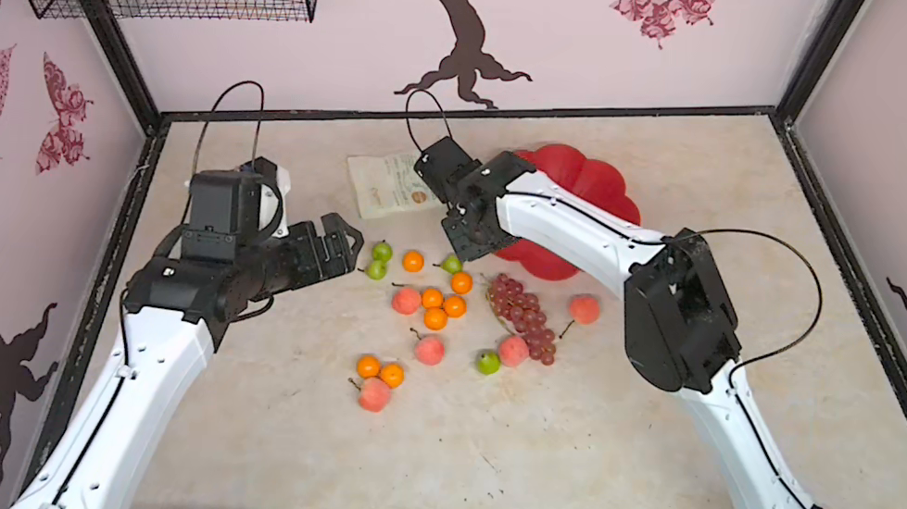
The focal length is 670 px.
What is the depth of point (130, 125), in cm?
121.7
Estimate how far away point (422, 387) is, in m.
0.91
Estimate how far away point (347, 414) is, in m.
0.89
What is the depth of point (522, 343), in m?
0.92
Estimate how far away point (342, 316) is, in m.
0.98
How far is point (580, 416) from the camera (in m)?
0.89
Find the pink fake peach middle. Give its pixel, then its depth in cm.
(429, 350), 90.6 cm
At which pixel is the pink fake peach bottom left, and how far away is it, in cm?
(374, 395), 86.7 cm
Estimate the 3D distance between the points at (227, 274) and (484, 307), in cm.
49.2
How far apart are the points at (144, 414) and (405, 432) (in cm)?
47.2
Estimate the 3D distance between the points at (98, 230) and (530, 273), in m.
0.71
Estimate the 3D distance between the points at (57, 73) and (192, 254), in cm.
56.1
